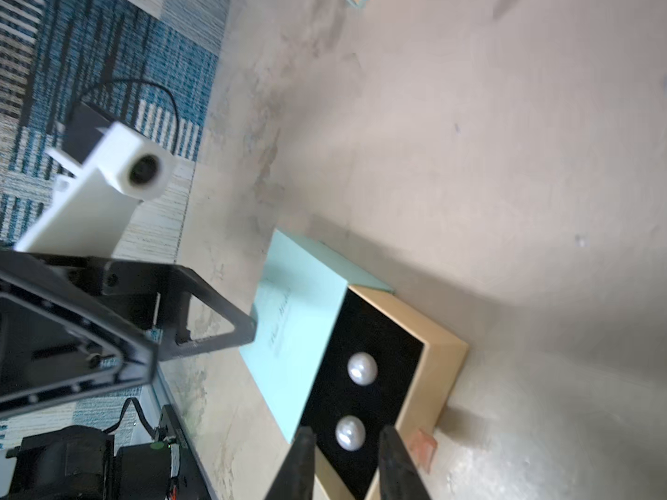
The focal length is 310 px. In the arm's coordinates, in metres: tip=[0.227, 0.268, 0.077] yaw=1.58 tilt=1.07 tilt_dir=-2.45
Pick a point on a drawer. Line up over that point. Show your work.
Drawer: at (436, 375)
Spot straight below the gripper: (464, 426)
Offset right in the image ≈ 0.001 m
Offset up in the image ≈ 0.020 m
Image right, in the arm's axes = (cos(yaw), sin(yaw)) = (cos(1.58), sin(1.58)) = (-0.009, 1.000)
Image up, in the arm's axes = (-sin(yaw), cos(yaw)) = (-1.000, -0.009)
Move = offset right · image right + offset up · image up = 0.001 · (-0.009, 1.000) + 0.020 · (-1.000, -0.009) = (-0.020, 0.001) m
Goal = tip + move = (0.227, 0.268) + (-0.020, 0.001) = (0.207, 0.269) m
Length of the move = √((-0.020)² + 0.001²) = 0.02002 m
Lined up to begin with (within 0.02 m)? 0.02002 ≥ 0.02, so no
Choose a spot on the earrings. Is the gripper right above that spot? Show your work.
Earrings: at (362, 368)
Spot straight below the gripper: (464, 426)
Offset right in the image ≈ -0.029 m
Offset up in the image ≈ 0.022 m
Image right, in the arm's axes = (cos(yaw), sin(yaw)) = (cos(1.58), sin(1.58)) = (-0.009, 1.000)
Image up, in the arm's axes = (-sin(yaw), cos(yaw)) = (-1.000, -0.009)
Move = offset right · image right + offset up · image up = -0.029 · (-0.009, 1.000) + 0.022 · (-1.000, -0.009) = (-0.022, -0.029) m
Goal = tip + move = (0.227, 0.268) + (-0.022, -0.029) = (0.205, 0.239) m
Length of the move = √((-0.022)² + (-0.029)²) = 0.036 m
Lined up (within 0.02 m)? 0.036 ≥ 0.02, so no
